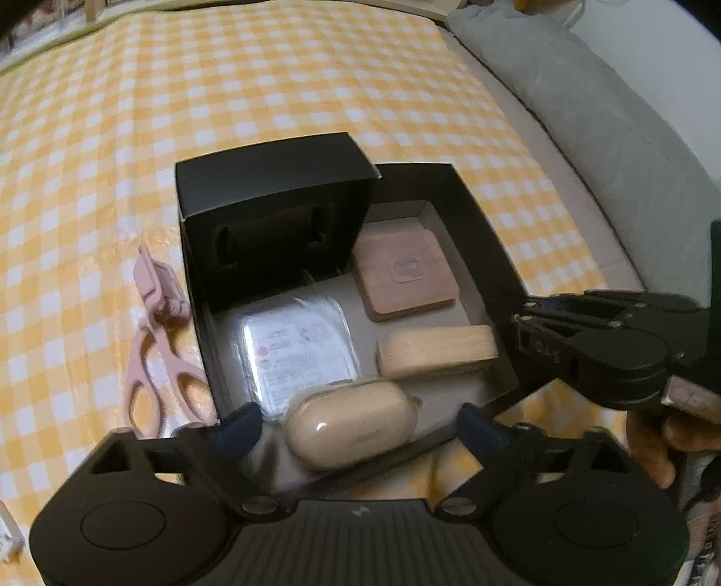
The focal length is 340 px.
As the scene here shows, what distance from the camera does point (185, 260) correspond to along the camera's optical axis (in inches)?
5.88

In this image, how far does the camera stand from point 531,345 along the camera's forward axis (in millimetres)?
160

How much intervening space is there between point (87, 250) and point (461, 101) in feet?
1.554

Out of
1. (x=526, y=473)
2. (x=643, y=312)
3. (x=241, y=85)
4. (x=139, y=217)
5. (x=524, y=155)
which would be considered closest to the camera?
(x=526, y=473)

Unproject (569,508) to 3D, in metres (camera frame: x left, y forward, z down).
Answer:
(-0.043, 0.053, 0.037)

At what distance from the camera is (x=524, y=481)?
0.229 feet

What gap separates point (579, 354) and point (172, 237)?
0.853 feet

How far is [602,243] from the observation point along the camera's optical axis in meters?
0.393

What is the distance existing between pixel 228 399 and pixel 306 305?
80 mm

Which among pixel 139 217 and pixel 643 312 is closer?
pixel 643 312

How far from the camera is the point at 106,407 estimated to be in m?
0.165

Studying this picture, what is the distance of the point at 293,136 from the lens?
27.1 centimetres

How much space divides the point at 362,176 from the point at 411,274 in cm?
10.2

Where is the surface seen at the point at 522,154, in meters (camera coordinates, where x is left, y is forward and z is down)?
(-0.224, 0.382, -0.242)

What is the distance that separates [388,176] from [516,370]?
167 mm

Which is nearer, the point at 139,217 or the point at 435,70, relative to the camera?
the point at 139,217

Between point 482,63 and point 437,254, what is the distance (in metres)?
0.523

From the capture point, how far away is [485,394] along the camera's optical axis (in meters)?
0.244

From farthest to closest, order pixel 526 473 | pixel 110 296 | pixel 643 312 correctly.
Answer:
pixel 110 296 > pixel 643 312 > pixel 526 473

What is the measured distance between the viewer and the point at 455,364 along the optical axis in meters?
0.205

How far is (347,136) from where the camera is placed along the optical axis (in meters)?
0.165

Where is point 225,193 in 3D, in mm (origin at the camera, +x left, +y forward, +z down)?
(60, 132, -60)

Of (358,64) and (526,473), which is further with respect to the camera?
(358,64)
